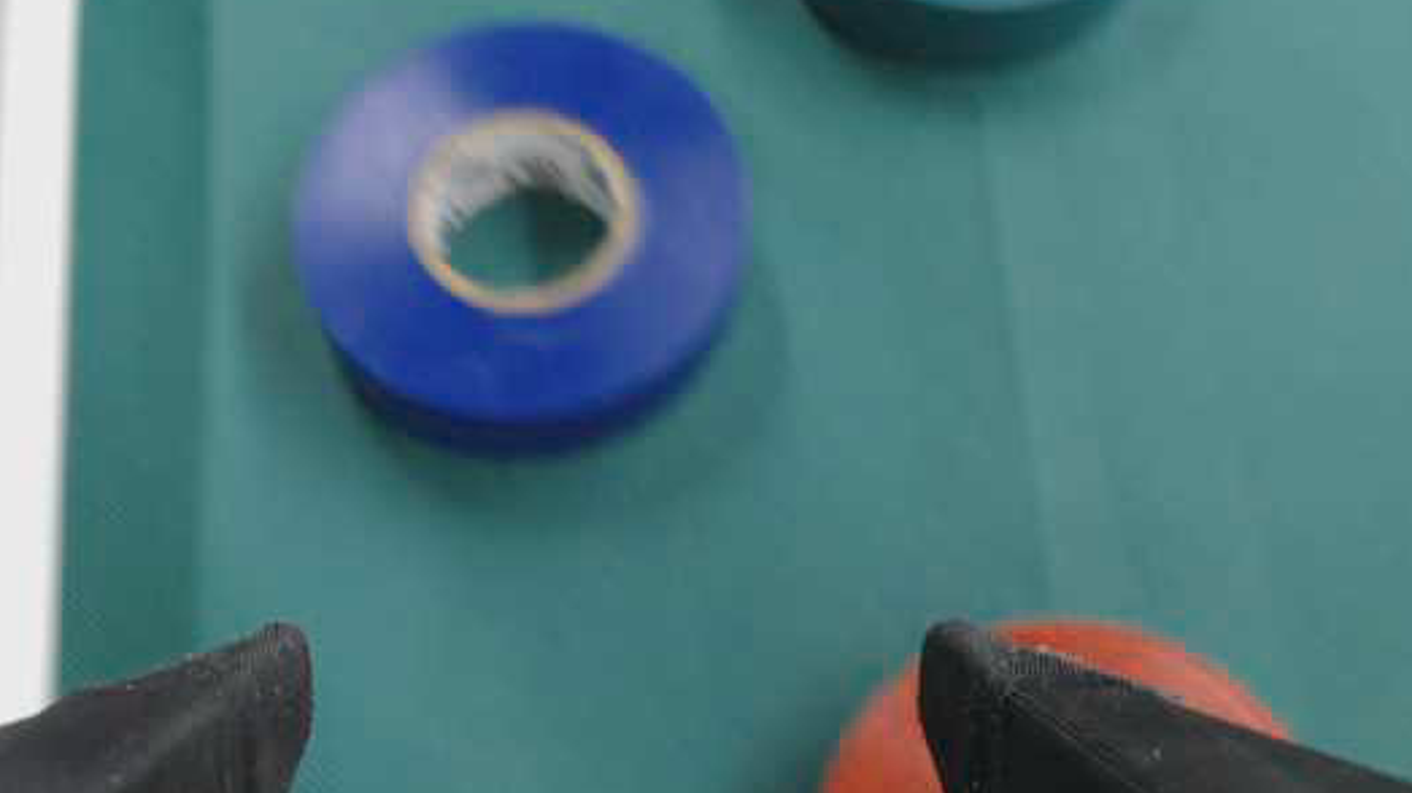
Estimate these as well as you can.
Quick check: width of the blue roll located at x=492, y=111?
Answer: approximately 73 mm
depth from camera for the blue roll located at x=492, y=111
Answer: approximately 293 mm
